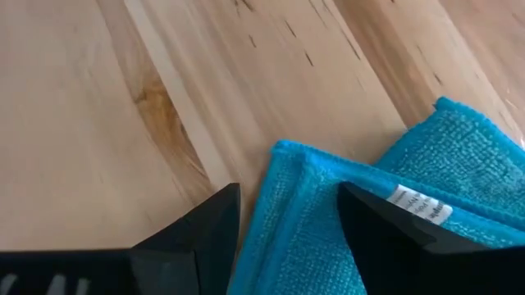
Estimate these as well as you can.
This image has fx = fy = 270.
Compute the left/right, up/down and forward/back components of the move to the light blue towel at (320, 225), in the hand frame. Use cm. No need to be exact. Just the number. Use signs: + is left and down and forward. [-1, 1, -1]
